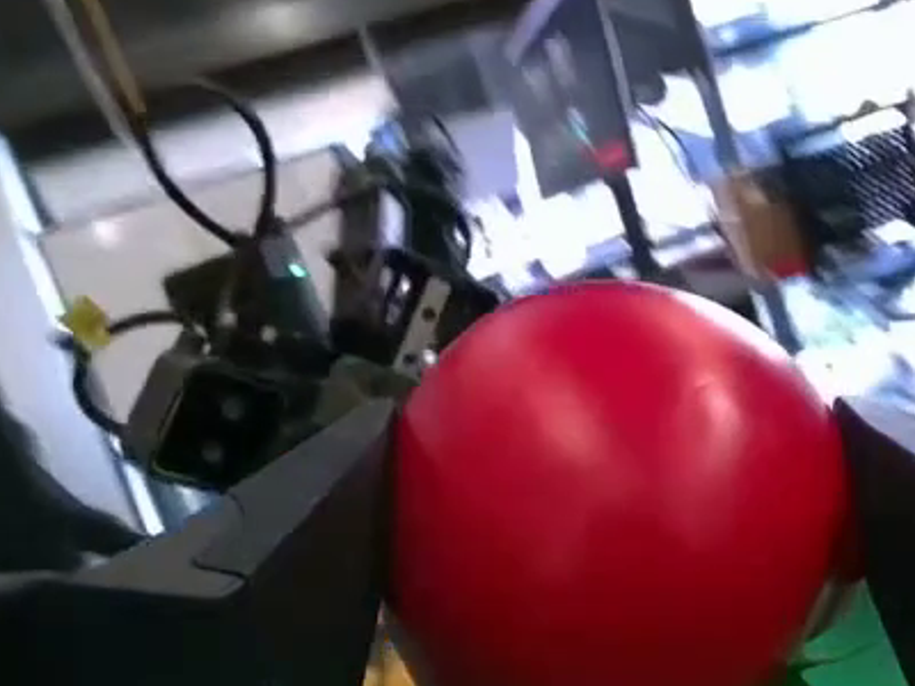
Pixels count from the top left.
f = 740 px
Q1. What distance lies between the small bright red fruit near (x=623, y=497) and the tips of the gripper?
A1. 24 millimetres

